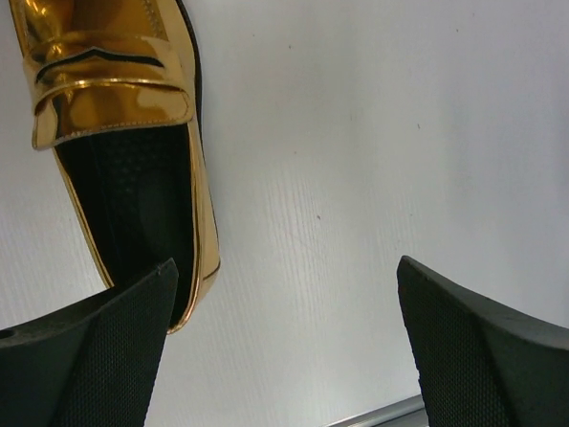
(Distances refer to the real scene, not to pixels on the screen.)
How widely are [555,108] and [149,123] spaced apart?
0.383 meters

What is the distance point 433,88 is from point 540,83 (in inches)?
4.69

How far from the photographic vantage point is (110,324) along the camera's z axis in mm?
94

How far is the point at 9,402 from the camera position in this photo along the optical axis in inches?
2.40

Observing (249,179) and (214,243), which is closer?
(214,243)

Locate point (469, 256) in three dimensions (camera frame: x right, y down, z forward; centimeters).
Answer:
(18.3, 4.2, 36.7)

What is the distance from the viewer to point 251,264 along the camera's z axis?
0.313 meters

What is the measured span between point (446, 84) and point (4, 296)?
39.3cm

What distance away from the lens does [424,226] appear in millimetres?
349

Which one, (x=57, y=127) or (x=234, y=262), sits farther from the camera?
(x=234, y=262)

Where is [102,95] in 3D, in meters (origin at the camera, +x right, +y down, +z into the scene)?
(-0.088, -0.057, 0.181)

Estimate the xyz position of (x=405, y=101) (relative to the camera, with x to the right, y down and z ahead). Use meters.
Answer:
(0.105, -0.096, 0.323)

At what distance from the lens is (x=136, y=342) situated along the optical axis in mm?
109

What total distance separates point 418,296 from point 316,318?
0.738 feet

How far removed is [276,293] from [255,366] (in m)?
0.069

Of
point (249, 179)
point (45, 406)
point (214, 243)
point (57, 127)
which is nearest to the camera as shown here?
point (45, 406)

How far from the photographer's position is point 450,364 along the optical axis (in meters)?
0.099

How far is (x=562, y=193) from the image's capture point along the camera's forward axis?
38.5 cm

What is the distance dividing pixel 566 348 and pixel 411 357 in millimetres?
342

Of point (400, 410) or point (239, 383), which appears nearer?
point (239, 383)

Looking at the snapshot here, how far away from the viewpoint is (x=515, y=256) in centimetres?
38.3

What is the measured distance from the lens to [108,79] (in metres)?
0.184

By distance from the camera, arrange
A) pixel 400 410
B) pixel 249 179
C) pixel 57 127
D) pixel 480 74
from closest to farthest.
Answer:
pixel 57 127 → pixel 249 179 → pixel 480 74 → pixel 400 410
